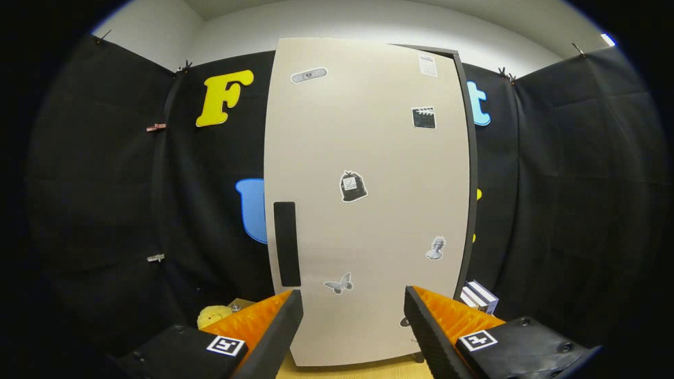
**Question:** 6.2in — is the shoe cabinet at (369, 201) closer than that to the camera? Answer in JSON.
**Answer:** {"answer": false}

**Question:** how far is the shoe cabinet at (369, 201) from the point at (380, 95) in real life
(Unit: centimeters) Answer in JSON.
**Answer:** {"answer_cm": 19.2}

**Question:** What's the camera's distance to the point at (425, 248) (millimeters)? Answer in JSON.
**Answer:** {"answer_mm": 342}

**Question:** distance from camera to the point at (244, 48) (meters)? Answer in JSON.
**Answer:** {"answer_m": 0.909}

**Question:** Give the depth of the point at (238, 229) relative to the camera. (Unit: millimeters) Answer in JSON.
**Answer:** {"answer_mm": 855}

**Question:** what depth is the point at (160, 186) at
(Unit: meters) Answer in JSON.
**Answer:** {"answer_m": 0.824}

